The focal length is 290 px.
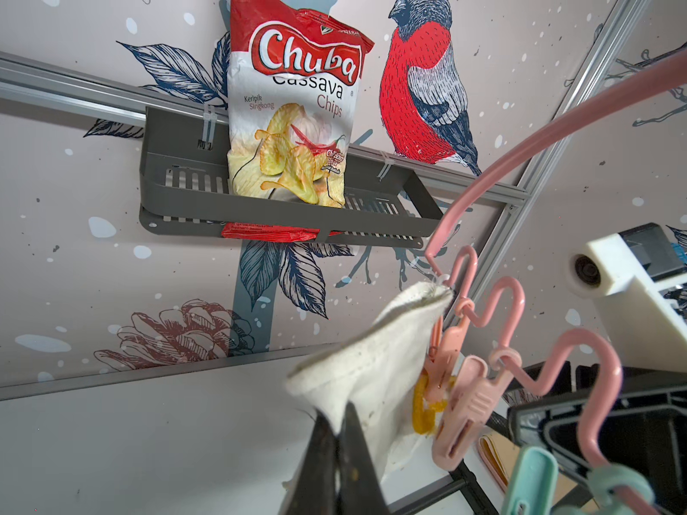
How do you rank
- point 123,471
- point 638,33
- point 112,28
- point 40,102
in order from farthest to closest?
point 638,33
point 123,471
point 112,28
point 40,102

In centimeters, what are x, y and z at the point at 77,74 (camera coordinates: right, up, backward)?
(-27.6, 17.8, -28.5)

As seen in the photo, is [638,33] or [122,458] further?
[638,33]

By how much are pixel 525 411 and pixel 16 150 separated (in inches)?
21.14

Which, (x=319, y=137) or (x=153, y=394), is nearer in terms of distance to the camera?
(x=319, y=137)

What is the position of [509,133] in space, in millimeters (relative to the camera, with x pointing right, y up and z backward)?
(369, 261, -656)

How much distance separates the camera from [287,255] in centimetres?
57.6

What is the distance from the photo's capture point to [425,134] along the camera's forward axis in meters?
0.569

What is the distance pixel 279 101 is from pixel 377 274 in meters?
0.486

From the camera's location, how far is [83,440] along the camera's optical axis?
39.0cm

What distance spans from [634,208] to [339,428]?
0.770 meters

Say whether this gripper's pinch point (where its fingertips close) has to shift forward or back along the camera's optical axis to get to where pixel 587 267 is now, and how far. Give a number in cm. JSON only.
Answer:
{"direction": "forward", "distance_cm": 9.6}

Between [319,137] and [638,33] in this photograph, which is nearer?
[319,137]

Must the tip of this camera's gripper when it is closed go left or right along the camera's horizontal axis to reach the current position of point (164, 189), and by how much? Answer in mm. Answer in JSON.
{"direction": "left", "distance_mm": 157}

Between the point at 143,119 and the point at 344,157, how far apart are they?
0.236 m

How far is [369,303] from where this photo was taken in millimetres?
760

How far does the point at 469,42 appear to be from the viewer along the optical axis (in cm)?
50.7

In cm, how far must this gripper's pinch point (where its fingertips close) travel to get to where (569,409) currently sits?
11.9

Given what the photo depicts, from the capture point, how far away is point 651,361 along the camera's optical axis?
17.0cm

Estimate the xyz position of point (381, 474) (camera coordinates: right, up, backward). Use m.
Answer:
(0.014, -0.077, -0.113)

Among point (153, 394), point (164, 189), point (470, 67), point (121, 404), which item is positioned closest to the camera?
point (164, 189)

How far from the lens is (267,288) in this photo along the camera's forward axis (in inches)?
23.18

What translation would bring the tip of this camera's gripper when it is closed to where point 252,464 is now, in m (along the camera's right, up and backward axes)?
(-0.133, -0.242, -0.339)

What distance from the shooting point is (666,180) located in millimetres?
548

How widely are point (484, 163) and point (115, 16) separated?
0.686 m

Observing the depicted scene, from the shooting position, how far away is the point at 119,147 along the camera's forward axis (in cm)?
36.7

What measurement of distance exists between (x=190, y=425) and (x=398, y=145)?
578 mm
